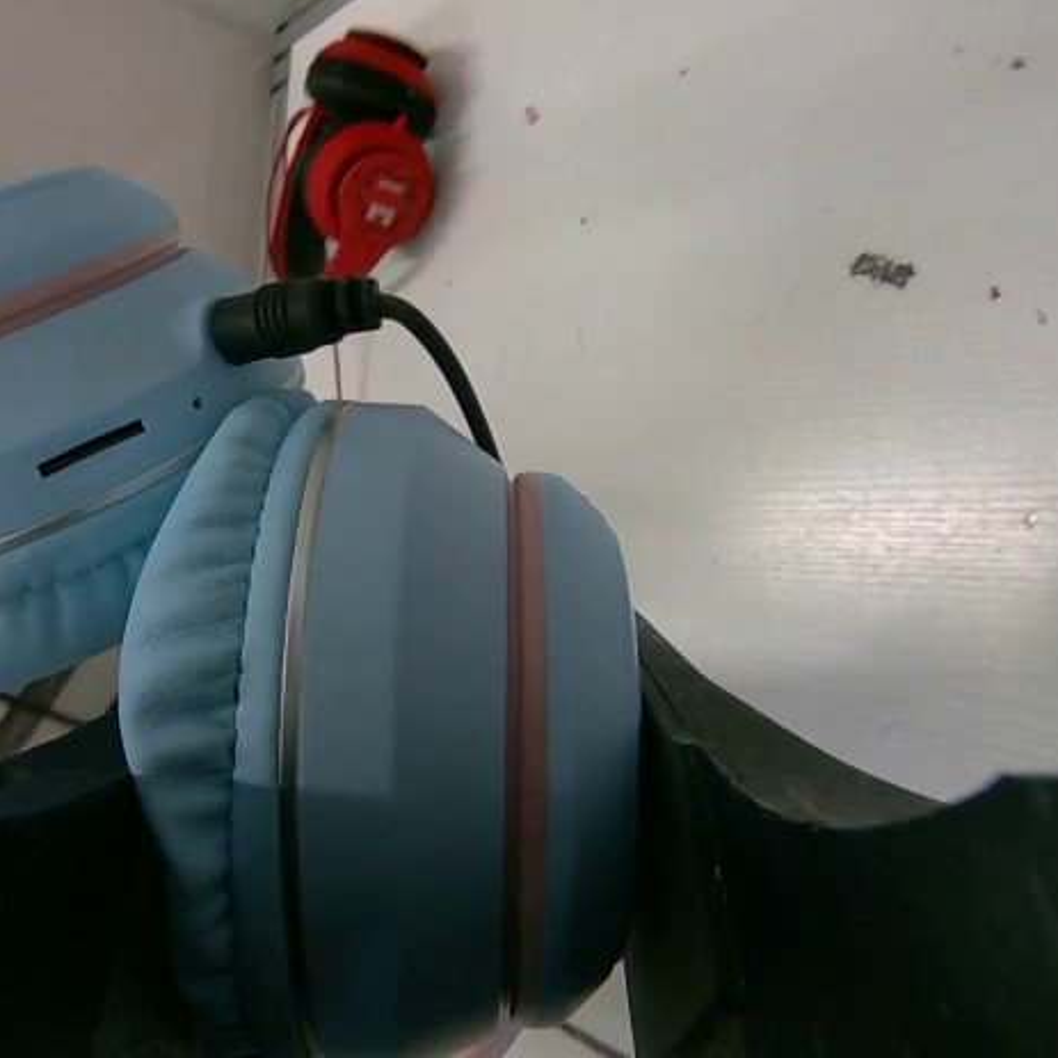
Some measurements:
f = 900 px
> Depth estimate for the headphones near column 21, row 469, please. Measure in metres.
0.104 m
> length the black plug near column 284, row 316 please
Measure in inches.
0.9 in
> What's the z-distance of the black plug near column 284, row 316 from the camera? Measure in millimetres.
113 mm
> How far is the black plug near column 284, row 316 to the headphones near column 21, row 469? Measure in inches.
1.4 in
